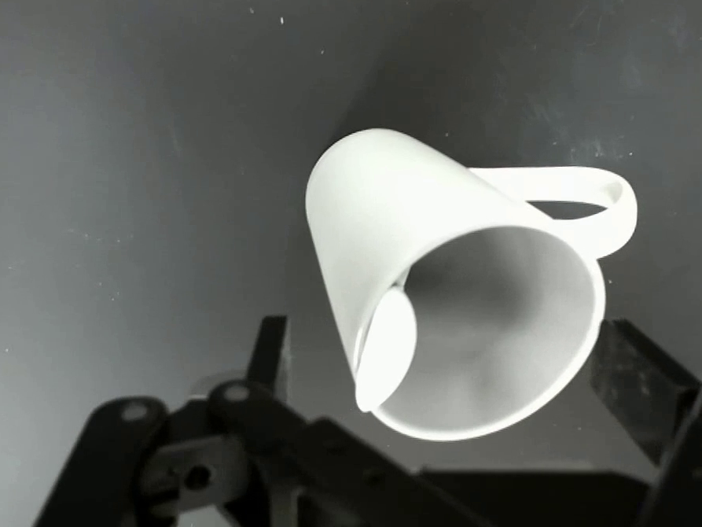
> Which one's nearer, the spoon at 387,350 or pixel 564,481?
Pixel 564,481.
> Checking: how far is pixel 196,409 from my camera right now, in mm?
Around 115 millimeters.
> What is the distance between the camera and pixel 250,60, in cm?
Around 25.1 centimeters.
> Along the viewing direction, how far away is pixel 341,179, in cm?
Around 24.2 centimeters.
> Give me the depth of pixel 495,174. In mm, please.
Around 253 millimeters.
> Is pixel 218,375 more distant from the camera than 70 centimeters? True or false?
False.
